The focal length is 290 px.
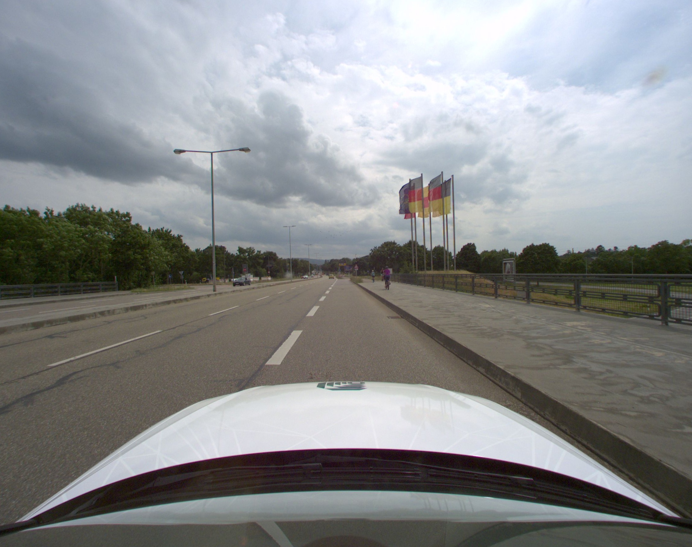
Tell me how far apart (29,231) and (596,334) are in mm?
39641

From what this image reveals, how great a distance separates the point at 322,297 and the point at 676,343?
1516cm

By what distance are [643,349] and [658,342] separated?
68 cm

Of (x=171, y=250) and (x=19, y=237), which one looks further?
(x=171, y=250)

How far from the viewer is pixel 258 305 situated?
14.2 metres

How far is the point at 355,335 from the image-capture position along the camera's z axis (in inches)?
288

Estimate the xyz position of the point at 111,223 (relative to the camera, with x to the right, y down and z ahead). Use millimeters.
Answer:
(-26347, -5592, 32119)

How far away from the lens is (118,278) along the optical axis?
33012 millimetres

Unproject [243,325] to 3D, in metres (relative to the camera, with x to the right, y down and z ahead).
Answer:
(-3.09, 1.54, 8.73)

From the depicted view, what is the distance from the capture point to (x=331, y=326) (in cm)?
857

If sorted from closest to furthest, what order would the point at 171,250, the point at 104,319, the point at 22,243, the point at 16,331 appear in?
the point at 16,331, the point at 104,319, the point at 22,243, the point at 171,250

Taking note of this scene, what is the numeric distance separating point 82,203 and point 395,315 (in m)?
40.2

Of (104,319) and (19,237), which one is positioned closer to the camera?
(104,319)

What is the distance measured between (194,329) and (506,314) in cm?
885

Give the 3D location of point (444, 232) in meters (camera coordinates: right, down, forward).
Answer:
(18.28, -7.49, 55.39)

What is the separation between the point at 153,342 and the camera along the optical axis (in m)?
6.60

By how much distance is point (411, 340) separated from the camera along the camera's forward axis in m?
6.65

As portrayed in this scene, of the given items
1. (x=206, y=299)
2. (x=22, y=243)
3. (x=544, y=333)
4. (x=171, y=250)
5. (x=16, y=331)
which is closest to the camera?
(x=544, y=333)

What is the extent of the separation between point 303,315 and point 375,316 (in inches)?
104

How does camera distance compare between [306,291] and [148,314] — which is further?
[306,291]

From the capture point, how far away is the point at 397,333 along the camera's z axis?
24.6ft

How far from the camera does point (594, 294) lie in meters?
7.97

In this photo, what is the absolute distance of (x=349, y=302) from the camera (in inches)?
613
